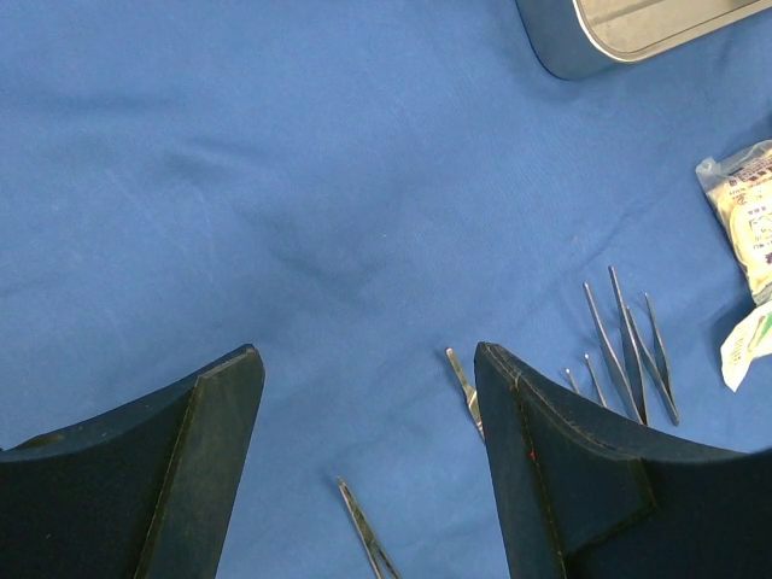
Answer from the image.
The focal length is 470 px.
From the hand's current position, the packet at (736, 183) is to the right.
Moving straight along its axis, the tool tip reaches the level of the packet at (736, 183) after 16.0 centimetres.
